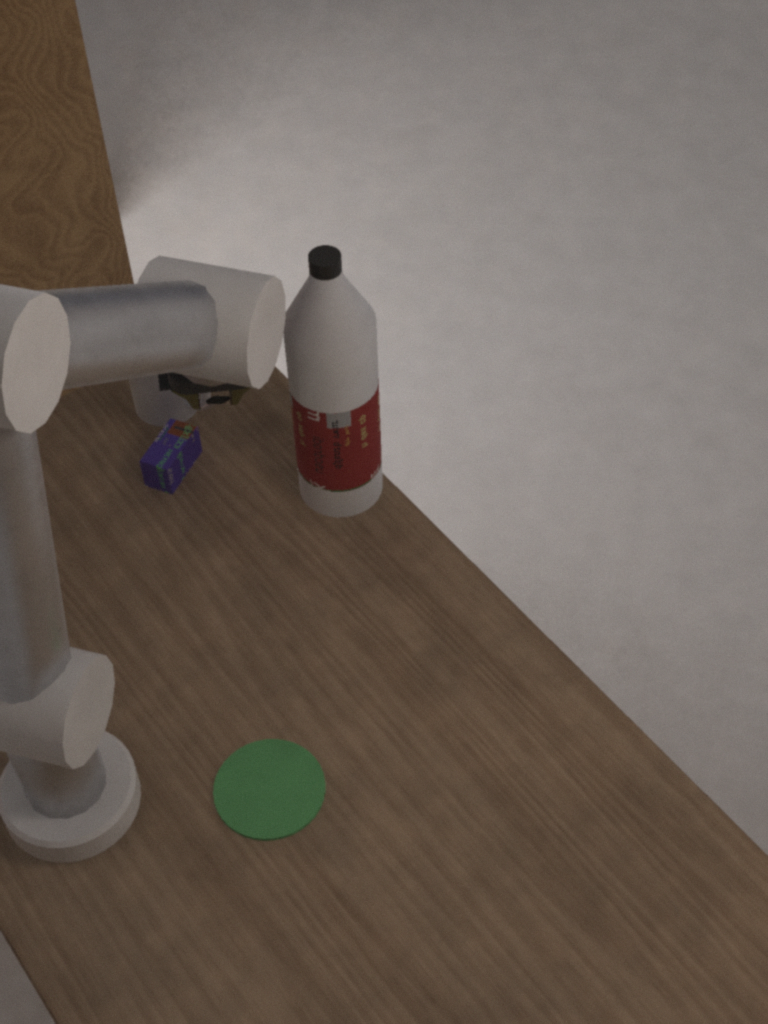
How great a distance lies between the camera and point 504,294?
2637mm

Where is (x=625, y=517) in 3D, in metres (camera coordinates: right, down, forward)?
(0.390, 0.009, 2.283)

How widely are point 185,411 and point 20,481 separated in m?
0.60

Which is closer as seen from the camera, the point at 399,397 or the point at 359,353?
the point at 359,353

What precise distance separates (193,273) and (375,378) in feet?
0.92

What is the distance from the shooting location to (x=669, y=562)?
7.288ft

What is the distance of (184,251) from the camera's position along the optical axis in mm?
2740

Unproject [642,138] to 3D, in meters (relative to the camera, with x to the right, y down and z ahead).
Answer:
(0.538, -0.777, 2.940)

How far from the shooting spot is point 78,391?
5.243 feet

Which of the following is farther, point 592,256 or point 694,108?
point 694,108

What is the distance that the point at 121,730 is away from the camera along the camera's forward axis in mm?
1310

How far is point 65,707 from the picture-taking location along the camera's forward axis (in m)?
1.08

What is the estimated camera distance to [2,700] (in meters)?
1.09

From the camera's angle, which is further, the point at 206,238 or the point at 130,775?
the point at 206,238

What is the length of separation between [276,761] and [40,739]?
0.26 m

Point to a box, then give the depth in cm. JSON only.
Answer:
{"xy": [171, 456], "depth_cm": 147.6}

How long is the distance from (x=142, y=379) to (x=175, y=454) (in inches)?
3.75

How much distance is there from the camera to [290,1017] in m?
1.13
